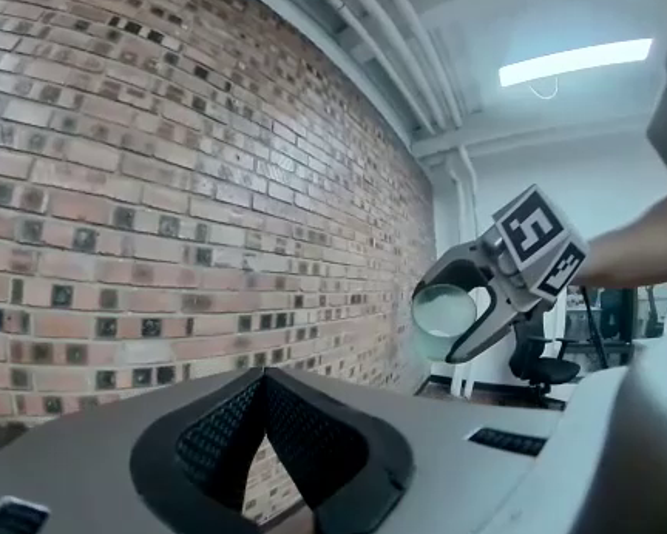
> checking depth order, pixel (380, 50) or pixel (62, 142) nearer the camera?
Pixel (62, 142).
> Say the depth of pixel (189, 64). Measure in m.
~0.432 m.
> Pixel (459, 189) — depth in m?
~2.461 m.
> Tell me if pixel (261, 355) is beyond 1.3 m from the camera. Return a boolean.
False
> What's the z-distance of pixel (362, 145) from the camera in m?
~1.272 m.
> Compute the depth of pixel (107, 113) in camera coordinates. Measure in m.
~0.287 m.
